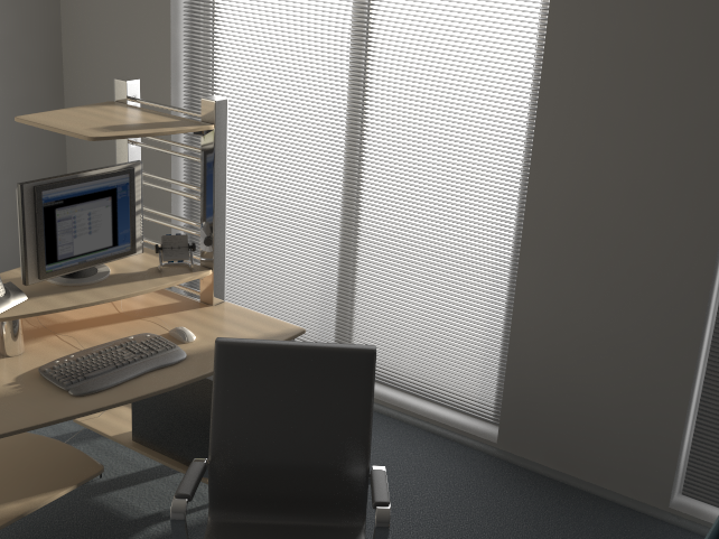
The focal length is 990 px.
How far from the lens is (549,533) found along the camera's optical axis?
3.94 meters

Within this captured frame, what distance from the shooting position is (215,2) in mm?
4814

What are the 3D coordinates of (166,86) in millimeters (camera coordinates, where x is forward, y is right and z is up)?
(5059, -973, 923)

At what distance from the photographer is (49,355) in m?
3.55

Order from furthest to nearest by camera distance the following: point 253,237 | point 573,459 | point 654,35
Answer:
1. point 253,237
2. point 573,459
3. point 654,35

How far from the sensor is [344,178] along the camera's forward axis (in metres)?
4.68

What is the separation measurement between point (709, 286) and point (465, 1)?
59.6 inches

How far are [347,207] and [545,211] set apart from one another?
3.44ft

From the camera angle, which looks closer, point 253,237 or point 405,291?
point 405,291

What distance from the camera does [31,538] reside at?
377 cm

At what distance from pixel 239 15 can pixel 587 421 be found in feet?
8.14

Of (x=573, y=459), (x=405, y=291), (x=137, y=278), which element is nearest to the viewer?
(x=137, y=278)

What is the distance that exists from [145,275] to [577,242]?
171cm

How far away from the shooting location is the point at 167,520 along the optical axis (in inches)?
154

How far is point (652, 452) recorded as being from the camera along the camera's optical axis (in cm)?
404

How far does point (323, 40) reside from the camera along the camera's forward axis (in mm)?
4660

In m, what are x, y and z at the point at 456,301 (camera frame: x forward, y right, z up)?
(4.49, 0.44, -0.15)

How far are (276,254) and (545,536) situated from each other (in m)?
1.97

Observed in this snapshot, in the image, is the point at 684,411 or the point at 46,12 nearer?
the point at 684,411

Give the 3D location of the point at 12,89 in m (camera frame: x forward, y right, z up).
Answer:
(5.24, -1.79, 0.94)

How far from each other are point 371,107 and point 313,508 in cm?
213

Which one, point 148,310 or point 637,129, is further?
point 148,310

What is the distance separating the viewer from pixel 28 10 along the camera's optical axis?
5.19 m
